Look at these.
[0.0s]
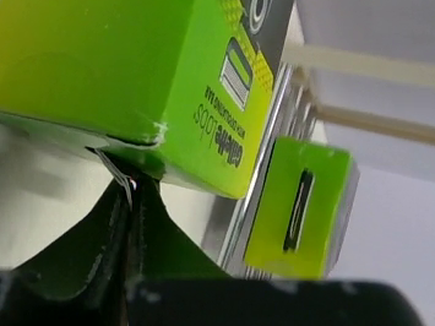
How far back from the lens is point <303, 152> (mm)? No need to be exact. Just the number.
356
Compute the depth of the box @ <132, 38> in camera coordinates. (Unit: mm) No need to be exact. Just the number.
106
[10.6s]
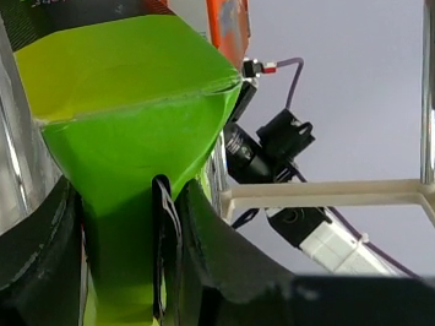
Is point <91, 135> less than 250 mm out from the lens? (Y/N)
Y
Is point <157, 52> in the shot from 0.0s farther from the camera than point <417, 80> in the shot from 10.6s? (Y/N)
N
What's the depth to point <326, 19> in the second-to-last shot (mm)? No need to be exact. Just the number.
470
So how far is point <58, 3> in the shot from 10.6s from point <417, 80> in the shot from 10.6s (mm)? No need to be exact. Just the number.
835
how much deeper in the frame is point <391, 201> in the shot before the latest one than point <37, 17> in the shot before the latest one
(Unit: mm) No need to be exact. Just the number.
898
